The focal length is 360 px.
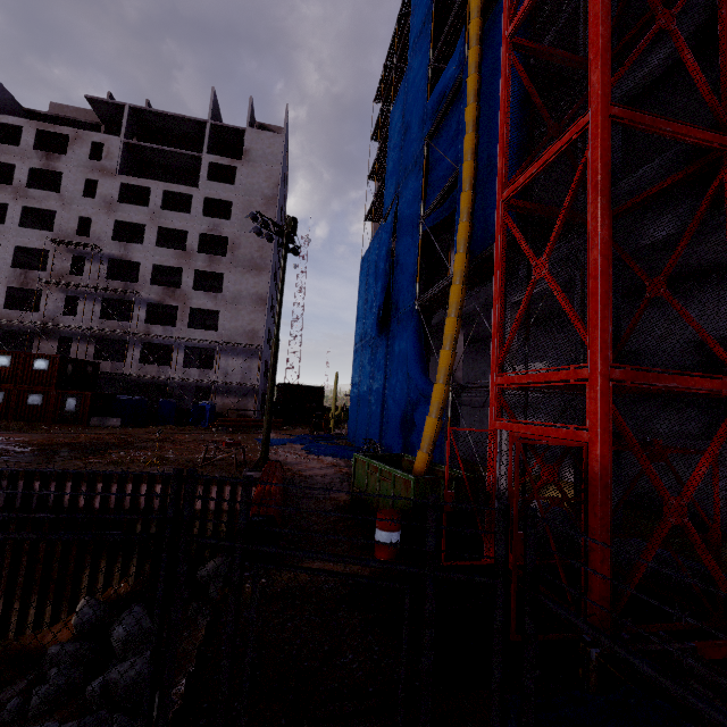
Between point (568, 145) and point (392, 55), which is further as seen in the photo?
point (392, 55)

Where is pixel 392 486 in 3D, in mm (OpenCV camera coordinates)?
(717, 3052, 9000)

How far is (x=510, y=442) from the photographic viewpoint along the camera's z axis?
726 cm

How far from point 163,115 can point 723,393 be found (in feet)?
166

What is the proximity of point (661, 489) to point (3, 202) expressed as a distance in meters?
51.4

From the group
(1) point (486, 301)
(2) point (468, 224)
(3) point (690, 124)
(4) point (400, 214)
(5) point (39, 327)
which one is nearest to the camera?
(3) point (690, 124)

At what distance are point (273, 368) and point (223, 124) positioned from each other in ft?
123

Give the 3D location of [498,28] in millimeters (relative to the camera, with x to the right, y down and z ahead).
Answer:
(4149, -10310, 11203)

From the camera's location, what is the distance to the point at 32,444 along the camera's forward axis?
18953 millimetres

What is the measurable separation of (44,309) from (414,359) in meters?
37.9

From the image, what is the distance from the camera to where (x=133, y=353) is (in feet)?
117

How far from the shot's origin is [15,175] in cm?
3503

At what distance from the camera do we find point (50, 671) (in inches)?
396

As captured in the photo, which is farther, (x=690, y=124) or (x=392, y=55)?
(x=392, y=55)

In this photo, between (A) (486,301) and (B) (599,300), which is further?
(A) (486,301)

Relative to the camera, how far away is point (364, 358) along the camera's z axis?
2716 cm

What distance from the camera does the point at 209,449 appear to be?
20625 mm

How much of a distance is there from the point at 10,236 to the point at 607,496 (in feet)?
161

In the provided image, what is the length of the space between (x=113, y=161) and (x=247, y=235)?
48.5ft

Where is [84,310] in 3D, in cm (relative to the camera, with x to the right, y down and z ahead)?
(-2697, -511, 3516)

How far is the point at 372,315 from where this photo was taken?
2577 centimetres

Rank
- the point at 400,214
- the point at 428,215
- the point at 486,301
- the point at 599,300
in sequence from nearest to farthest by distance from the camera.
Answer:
the point at 599,300 < the point at 486,301 < the point at 428,215 < the point at 400,214

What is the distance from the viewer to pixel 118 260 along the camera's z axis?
125 ft
